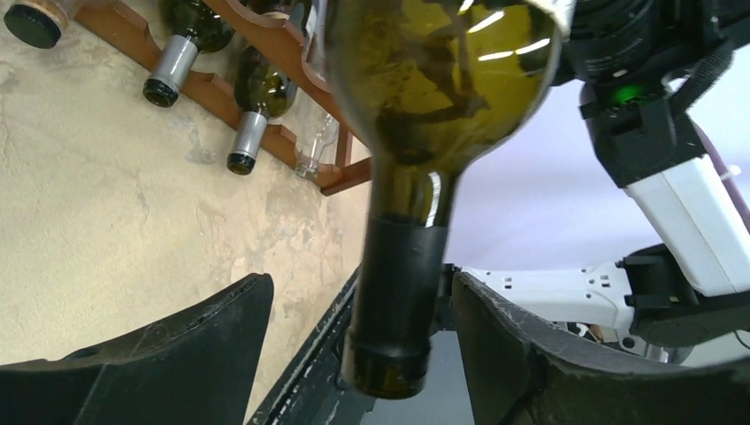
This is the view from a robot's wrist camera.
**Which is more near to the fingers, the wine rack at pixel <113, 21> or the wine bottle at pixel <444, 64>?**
the wine bottle

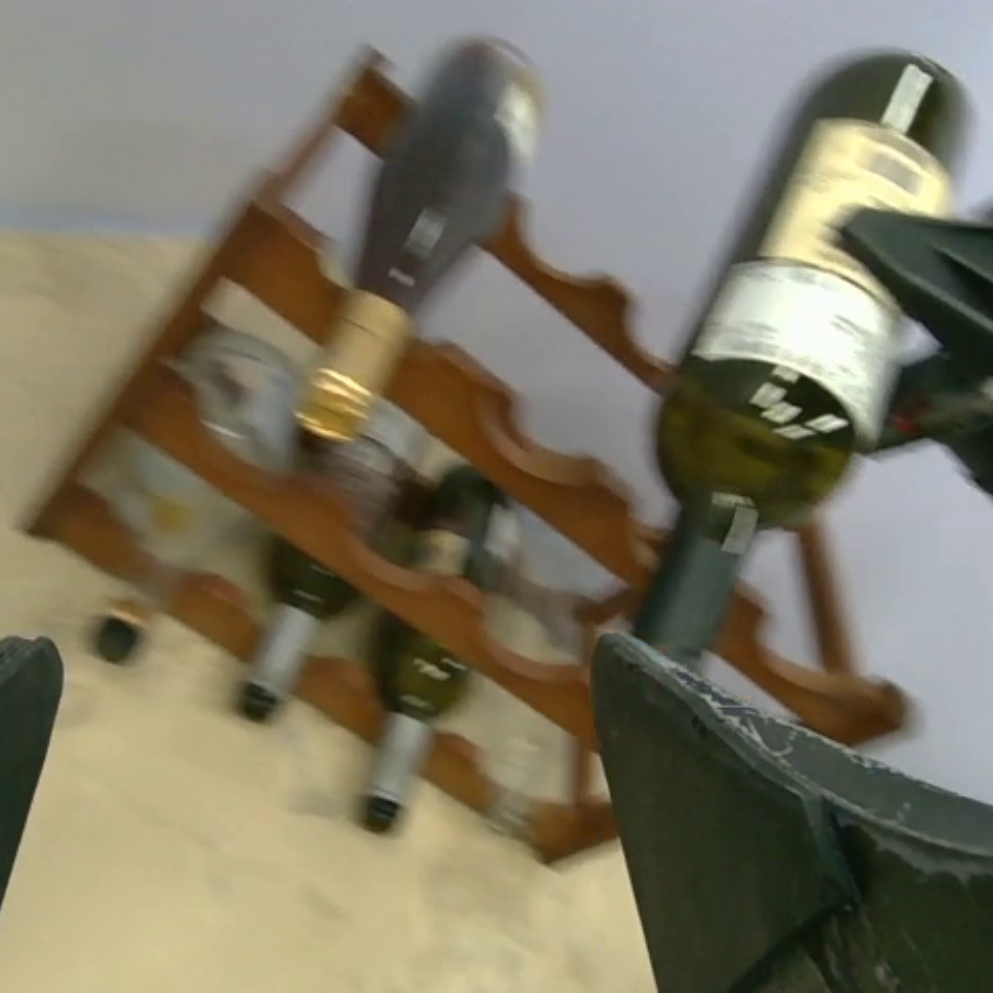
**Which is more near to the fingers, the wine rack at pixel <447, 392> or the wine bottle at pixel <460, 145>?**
the wine rack

